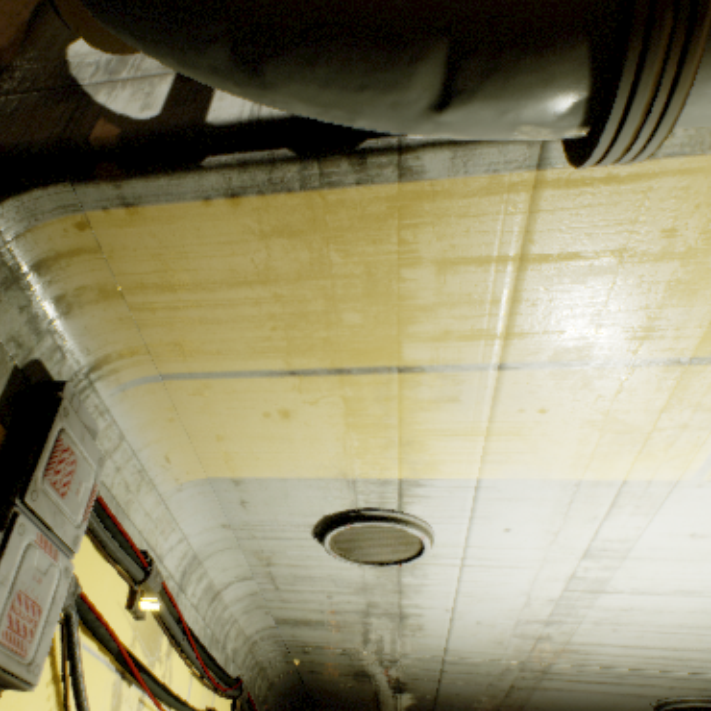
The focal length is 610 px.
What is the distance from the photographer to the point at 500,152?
232cm

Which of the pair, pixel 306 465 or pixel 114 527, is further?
pixel 306 465

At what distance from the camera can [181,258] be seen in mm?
2636

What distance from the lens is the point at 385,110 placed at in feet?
5.53

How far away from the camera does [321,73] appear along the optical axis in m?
1.64

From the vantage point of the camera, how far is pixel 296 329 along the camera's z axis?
2.96 metres

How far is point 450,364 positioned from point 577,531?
6.51 feet

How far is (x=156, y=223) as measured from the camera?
250 centimetres

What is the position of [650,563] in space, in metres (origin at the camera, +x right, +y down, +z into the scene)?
(2.08, 1.53, 4.70)

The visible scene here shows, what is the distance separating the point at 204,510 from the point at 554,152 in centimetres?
319

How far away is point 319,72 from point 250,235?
1004mm

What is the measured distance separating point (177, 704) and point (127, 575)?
3.80 feet

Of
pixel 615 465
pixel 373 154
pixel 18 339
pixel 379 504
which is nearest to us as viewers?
pixel 373 154

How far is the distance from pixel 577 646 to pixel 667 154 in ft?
17.3

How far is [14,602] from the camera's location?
2.11m

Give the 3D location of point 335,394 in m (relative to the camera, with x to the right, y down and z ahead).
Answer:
(-0.13, 0.22, 3.32)

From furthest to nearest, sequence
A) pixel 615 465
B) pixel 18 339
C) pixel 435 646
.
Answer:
pixel 435 646 → pixel 615 465 → pixel 18 339

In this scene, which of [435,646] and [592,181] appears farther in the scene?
[435,646]

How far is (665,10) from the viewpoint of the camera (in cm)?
142

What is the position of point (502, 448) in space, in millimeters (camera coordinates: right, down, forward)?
(812, 550, 3656)

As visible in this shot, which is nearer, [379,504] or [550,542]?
[379,504]

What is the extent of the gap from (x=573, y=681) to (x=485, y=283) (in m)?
6.12

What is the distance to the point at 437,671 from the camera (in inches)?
279
